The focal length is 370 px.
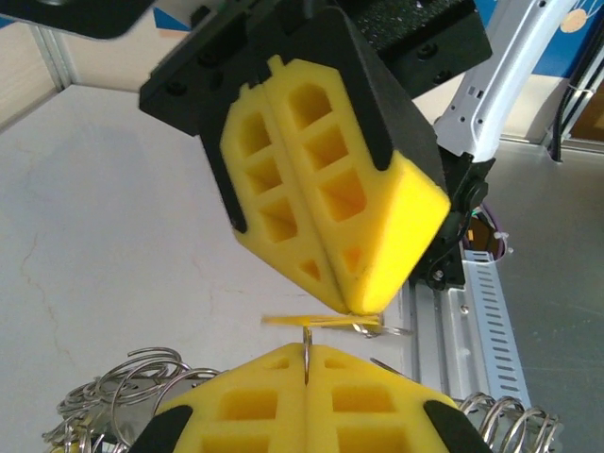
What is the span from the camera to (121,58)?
2.530 feet

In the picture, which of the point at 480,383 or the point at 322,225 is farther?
the point at 480,383

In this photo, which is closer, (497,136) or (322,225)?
(322,225)

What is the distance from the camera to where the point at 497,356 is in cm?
40.6

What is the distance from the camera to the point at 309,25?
3.40 inches

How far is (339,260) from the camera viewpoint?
0.087 metres

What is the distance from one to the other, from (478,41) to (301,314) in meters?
0.359

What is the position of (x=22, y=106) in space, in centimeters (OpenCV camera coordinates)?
(-56.1, -24.0, 73.5)

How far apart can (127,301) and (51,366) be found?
0.311 ft

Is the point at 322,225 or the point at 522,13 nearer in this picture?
the point at 322,225

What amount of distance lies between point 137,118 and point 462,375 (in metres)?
0.694

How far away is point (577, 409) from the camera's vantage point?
370mm

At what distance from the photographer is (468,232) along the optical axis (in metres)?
0.532

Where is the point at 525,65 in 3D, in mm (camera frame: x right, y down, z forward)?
(222, -160, 366)

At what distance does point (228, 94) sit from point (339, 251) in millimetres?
53

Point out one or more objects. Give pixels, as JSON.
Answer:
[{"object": "keyring", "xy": [307, 342]}]

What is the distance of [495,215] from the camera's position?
0.569 meters

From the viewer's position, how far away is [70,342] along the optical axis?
1.287 ft
